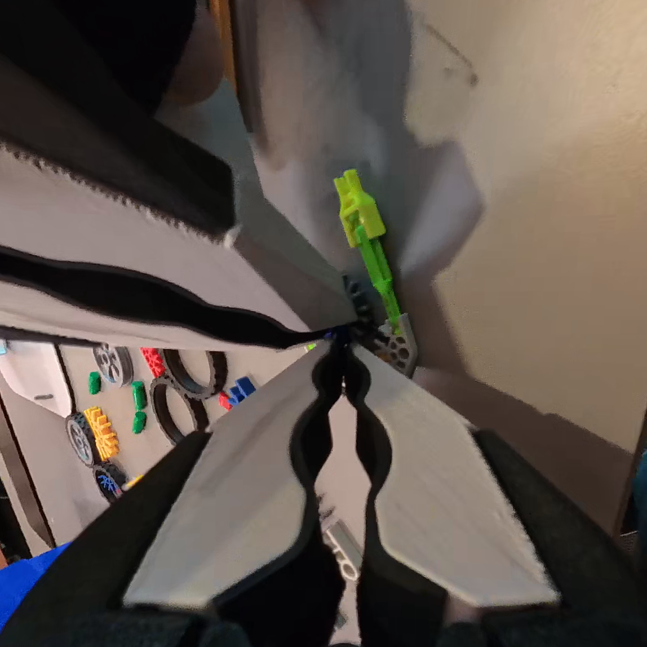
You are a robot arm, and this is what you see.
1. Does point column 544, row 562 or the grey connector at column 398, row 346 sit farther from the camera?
The grey connector at column 398, row 346.
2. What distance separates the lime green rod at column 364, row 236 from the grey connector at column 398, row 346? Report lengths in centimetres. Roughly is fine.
Best guess: 3 cm.
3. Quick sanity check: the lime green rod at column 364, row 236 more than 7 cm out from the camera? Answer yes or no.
yes
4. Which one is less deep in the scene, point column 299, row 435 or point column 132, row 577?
The nearer one is point column 132, row 577.
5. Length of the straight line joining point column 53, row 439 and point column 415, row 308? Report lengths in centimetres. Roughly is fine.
Straight line: 42 cm.
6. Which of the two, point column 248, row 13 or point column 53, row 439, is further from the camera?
Point column 53, row 439 is further away.
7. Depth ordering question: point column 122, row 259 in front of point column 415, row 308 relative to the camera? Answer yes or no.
yes
